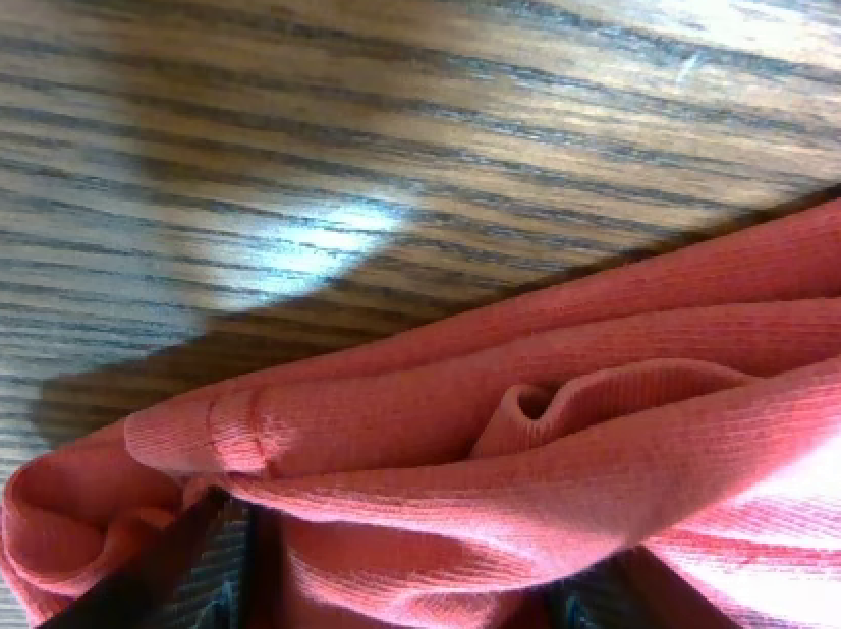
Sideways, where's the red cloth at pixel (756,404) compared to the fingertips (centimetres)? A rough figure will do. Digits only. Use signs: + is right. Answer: 3
